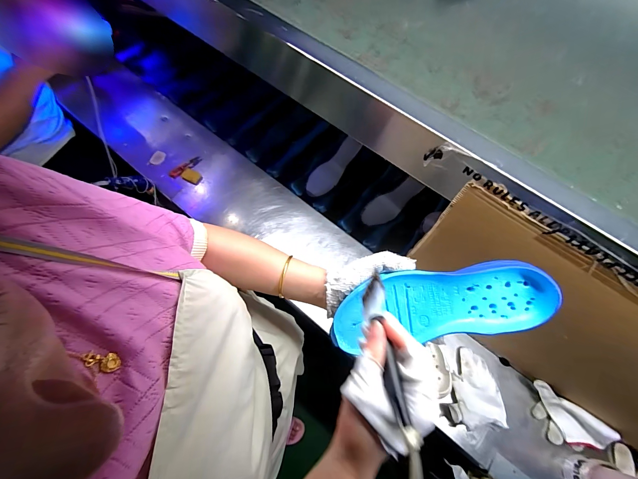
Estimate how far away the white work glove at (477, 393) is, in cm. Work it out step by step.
Endpoints: (461, 346), (472, 430)
Real span ≈ 18.5 cm
Span in pixels = √((472 − 461)² + (430 − 346)²) = 85 px
Focal length ≈ 290 px
Depth = focal length × real span ÷ span in pixels = 290 × 18.5 ÷ 85 = 63.1 cm
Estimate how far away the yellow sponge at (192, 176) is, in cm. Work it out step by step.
Endpoints: (183, 171), (201, 181)
Real span ≈ 5.9 cm
Span in pixels = √((201 − 183)² + (181 − 171)²) = 21 px
Depth = focal length × real span ÷ span in pixels = 290 × 5.9 ÷ 21 = 81.5 cm
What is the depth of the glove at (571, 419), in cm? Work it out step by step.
Endpoints: (533, 381), (619, 441)
Real span ≈ 22.0 cm
Span in pixels = √((619 − 533)² + (441 − 381)²) = 105 px
Depth = focal length × real span ÷ span in pixels = 290 × 22.0 ÷ 105 = 60.8 cm
